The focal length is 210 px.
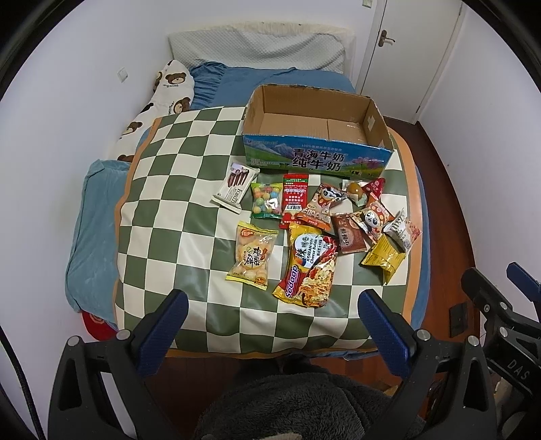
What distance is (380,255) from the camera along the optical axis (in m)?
0.378

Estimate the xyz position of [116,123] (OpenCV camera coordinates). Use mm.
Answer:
(-907, -608, 855)

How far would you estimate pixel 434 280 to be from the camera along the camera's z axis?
1.135 m

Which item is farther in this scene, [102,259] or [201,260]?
[102,259]

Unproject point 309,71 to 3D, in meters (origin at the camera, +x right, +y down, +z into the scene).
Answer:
(0.313, -1.275, 1.335)

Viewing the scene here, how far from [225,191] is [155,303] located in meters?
0.297

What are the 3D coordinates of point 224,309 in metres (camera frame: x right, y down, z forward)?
(-0.097, 0.169, 0.398)

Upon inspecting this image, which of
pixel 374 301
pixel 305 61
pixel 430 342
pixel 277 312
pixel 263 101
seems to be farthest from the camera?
pixel 305 61

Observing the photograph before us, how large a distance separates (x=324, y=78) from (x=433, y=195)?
135.1cm

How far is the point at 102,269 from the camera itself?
24.66 inches

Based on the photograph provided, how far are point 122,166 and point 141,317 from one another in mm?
815

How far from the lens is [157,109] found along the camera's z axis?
41.29 inches

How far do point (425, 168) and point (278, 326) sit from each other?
2.010 metres

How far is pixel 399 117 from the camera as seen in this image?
179.6 centimetres

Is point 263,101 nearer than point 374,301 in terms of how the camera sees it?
No

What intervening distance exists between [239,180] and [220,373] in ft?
3.393

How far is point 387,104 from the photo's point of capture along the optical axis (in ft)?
5.517

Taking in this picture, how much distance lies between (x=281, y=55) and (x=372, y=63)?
831 millimetres

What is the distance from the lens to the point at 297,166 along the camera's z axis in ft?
1.482

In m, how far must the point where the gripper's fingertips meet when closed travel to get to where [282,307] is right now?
0.286

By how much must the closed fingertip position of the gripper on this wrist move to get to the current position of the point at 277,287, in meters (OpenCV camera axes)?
(0.012, 0.085, 0.275)

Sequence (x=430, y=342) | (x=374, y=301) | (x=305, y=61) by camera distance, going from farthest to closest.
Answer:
1. (x=305, y=61)
2. (x=374, y=301)
3. (x=430, y=342)

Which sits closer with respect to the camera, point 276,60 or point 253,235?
point 253,235

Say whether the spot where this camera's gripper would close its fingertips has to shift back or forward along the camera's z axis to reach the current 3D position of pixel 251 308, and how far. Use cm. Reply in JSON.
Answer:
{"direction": "forward", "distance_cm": 26.4}

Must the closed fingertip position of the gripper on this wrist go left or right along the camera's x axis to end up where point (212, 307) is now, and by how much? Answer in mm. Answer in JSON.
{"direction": "left", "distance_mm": 123}

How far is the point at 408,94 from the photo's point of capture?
1.478 meters

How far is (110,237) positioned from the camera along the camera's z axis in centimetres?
67.8
